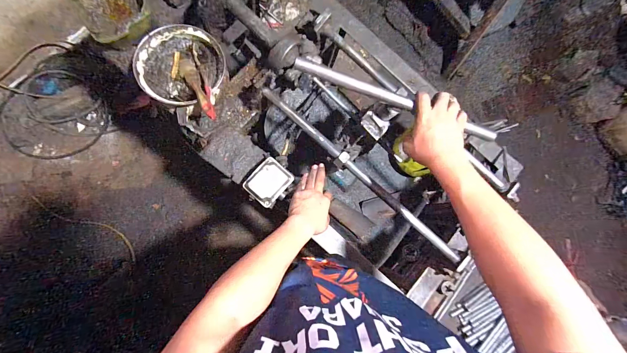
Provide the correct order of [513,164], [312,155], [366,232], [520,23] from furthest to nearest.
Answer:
[520,23] → [366,232] → [312,155] → [513,164]

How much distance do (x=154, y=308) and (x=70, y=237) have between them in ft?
1.63

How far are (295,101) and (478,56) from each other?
110.8 centimetres

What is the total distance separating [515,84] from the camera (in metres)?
1.54

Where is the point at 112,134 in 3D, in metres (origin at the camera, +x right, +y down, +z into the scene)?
(-0.909, -0.189, 1.263)

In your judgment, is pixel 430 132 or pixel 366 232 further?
pixel 366 232

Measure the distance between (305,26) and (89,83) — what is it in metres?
1.10

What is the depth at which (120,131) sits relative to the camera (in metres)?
1.27

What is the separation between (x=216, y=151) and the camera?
0.62 metres

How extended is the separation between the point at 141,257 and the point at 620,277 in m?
2.36

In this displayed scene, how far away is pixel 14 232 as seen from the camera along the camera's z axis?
3.934 ft

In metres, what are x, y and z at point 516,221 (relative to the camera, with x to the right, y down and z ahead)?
(0.249, 0.055, 0.343)

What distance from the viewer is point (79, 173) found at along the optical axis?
1238 millimetres

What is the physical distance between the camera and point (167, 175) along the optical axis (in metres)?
1.30

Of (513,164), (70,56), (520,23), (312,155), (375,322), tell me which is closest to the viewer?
(375,322)

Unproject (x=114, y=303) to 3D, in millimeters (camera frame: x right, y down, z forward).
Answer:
(-813, 520, 1144)

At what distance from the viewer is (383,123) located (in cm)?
54.5

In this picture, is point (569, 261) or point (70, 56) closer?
point (70, 56)

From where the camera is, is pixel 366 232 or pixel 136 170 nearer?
pixel 366 232

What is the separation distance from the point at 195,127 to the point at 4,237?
4.080 feet

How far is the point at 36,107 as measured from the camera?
1.19m

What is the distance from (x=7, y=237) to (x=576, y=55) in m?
3.01

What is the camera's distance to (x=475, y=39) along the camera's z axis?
3.924ft
